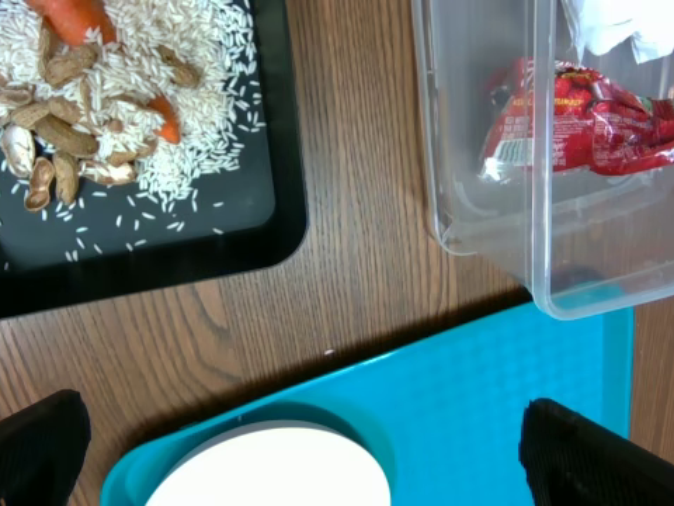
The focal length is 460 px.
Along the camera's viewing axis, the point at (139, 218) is 247 mm out.
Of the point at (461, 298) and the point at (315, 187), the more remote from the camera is the point at (461, 298).
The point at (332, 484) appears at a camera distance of 335 mm.
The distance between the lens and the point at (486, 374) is 362 mm.
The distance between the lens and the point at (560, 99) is 272 mm.
